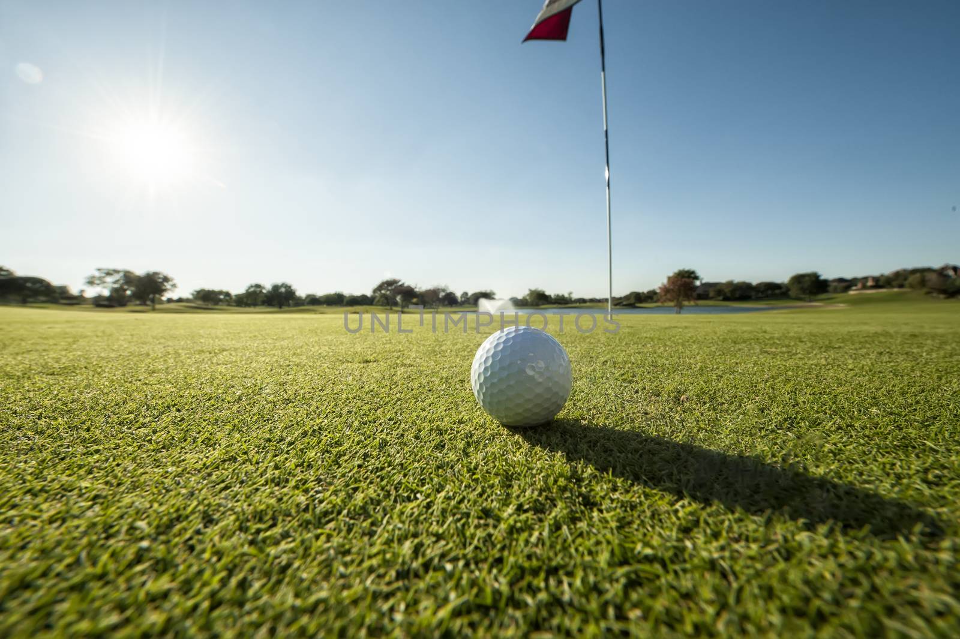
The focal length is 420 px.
How far is the dimpled golf ball at (521, 376) away from the point at (504, 398)? Reply in plain English.
The real-world distance between the dimpled golf ball at (521, 376) and the point at (504, 398) is approximately 0.4 inches.
Estimate the camera's range to the dimpled golf ball at (521, 376). Reply in plain English.
The camera's distance to the dimpled golf ball at (521, 376) comes out to 6.8 inches.
camera to the point at (504, 398) distance pls
Reply in plain English.
In this image, the depth of the point at (504, 398) is roughly 6.7 inches.
